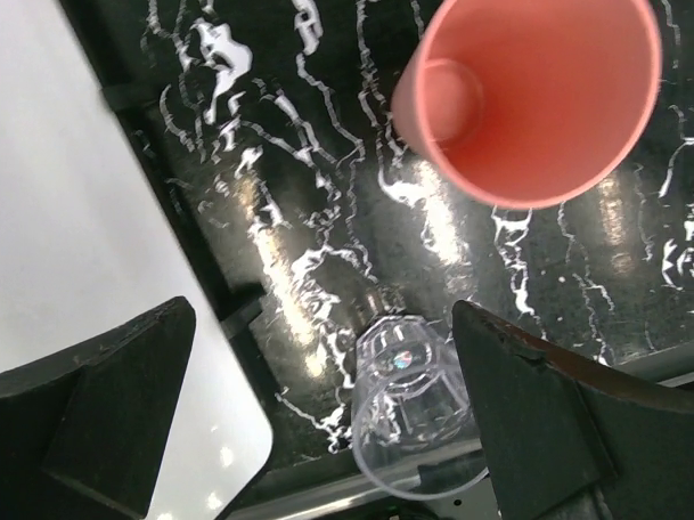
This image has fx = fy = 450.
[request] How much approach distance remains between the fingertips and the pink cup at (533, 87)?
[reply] 120 millimetres
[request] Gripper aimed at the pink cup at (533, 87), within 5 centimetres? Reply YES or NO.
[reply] NO
